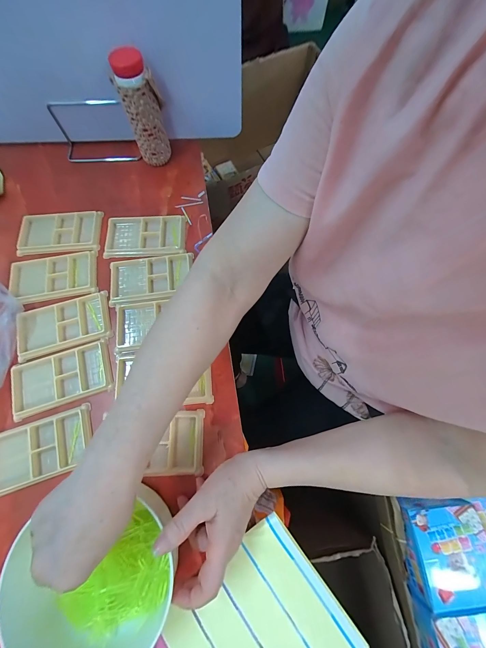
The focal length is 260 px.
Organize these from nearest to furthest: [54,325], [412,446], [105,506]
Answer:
[105,506]
[412,446]
[54,325]

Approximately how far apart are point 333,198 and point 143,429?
250 mm

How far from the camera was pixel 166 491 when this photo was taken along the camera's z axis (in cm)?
32.8

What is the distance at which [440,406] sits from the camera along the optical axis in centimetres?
23.7

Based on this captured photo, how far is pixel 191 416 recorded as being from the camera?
355 millimetres

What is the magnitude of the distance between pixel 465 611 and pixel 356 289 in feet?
2.284

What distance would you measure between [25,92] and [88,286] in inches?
14.07

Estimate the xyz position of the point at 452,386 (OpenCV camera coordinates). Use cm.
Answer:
(17.6, 5.3, 22.0)

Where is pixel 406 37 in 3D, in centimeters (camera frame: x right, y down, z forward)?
(9.0, -15.6, 14.3)

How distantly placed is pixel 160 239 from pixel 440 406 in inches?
17.50

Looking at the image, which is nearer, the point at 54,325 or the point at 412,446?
the point at 412,446

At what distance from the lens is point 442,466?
252mm

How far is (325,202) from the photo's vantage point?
0.681 feet

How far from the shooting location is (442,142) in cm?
15.7

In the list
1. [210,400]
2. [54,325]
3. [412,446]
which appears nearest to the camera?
[412,446]

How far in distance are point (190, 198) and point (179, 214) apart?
0.038 m

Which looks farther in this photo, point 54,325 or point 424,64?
point 54,325

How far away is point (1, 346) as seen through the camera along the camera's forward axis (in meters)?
0.382

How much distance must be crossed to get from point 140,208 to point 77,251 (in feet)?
0.439

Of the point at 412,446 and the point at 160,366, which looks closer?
the point at 160,366

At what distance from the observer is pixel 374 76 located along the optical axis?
15.5cm

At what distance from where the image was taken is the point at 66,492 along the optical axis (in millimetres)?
225

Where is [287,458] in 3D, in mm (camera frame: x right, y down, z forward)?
(50, 151, 294)
